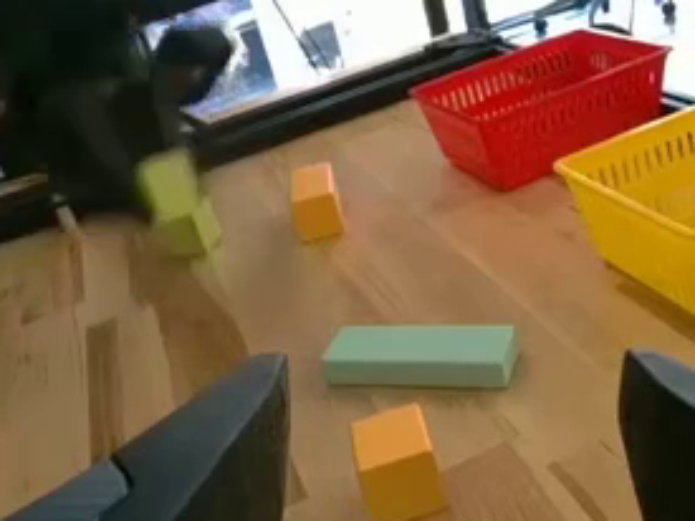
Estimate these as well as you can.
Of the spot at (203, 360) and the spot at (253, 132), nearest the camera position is the spot at (203, 360).
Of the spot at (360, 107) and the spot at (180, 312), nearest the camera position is the spot at (180, 312).
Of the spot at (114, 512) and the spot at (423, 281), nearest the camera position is the spot at (114, 512).
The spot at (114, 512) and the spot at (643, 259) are 35.3 cm apart.
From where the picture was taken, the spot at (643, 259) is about 38.0 cm away.
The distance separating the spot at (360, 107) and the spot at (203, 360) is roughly 37.7 cm.
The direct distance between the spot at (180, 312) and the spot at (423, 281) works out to 15.3 cm.
